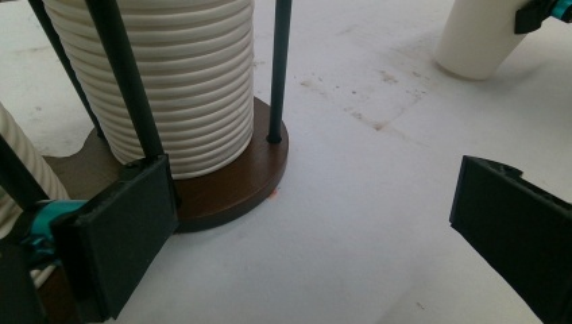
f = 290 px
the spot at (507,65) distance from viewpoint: 29.4 centimetres.
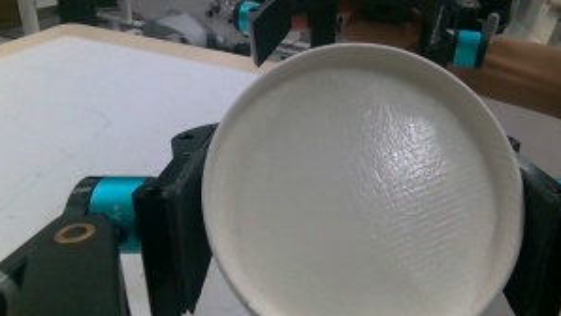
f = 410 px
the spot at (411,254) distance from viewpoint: 7.5 centimetres.
